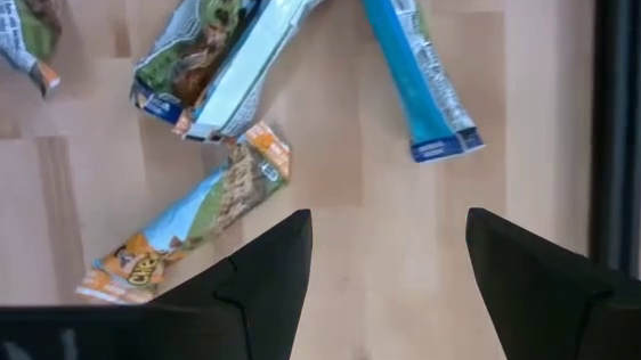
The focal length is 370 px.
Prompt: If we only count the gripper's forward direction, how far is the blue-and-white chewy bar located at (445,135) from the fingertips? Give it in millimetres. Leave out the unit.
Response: 101

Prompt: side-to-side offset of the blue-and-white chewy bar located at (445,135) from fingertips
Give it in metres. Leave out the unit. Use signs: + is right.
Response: 0.034

